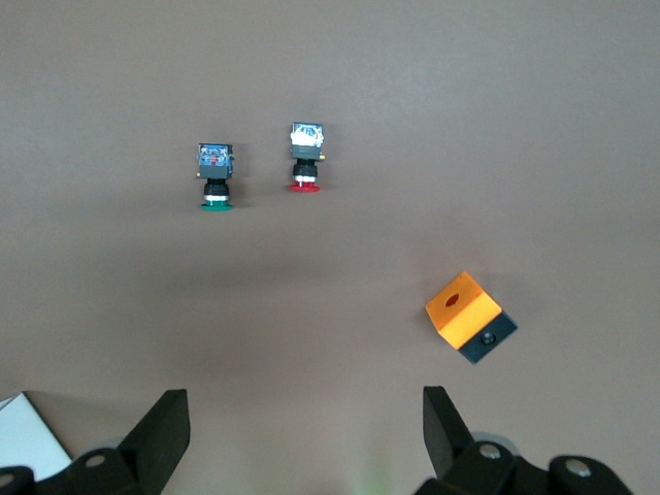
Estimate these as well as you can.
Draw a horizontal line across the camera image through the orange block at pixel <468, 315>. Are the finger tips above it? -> no
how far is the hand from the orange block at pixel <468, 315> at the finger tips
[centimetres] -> about 34 centimetres
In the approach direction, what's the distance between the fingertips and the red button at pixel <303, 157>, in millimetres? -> about 309 millimetres
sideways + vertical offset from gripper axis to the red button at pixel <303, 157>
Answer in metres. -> 0.02 metres to the left; 0.13 metres up
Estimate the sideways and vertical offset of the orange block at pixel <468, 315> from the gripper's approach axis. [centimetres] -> 17 centimetres to the right; 5 centimetres down
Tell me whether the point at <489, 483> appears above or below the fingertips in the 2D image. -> below
